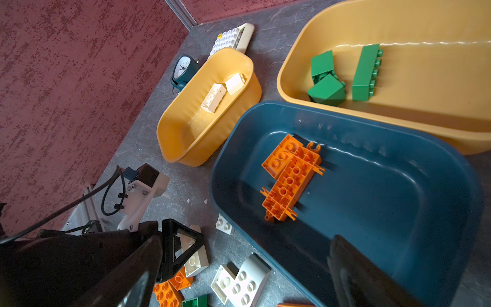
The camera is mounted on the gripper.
1. In the wrist cam view, is the white block at column 213, row 97 up or down from where the gripper points, and by how much? Answer in inches.
0.5 inches up
2. Measured only along the gripper's pointing direction, how far away from the fingertips is the white block at column 213, row 97? Answer in inches.
approximately 13.5 inches
3. Please report the left/right offset of the green brick at column 369, row 63 from the gripper. Answer in inches.
6.5 inches right
4. What depth does the camera see the green brick at column 369, row 63 at? Answer in inches.
approximately 8.9 inches
5. Up or down in the image to point at the green brick at column 369, row 63?
up
6. In this picture, the white block at column 213, row 97 is left of the gripper or right?
left
